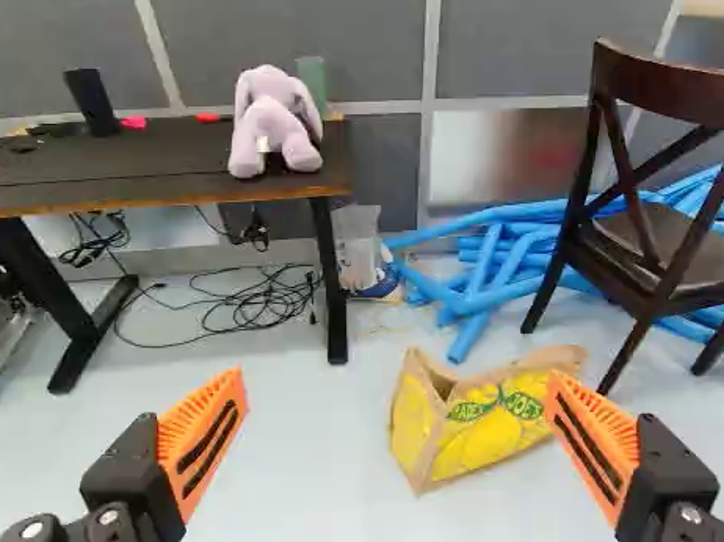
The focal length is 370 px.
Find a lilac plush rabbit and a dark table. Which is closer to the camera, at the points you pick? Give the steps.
Lilac plush rabbit: pixel (270, 122), depth ≈ 82.6 cm
Dark table: pixel (118, 169), depth ≈ 91.1 cm
Depths: 82.6 < 91.1
Closer to the camera: lilac plush rabbit
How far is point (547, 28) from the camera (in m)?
1.227
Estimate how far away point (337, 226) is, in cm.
140.1
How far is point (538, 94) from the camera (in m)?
1.368
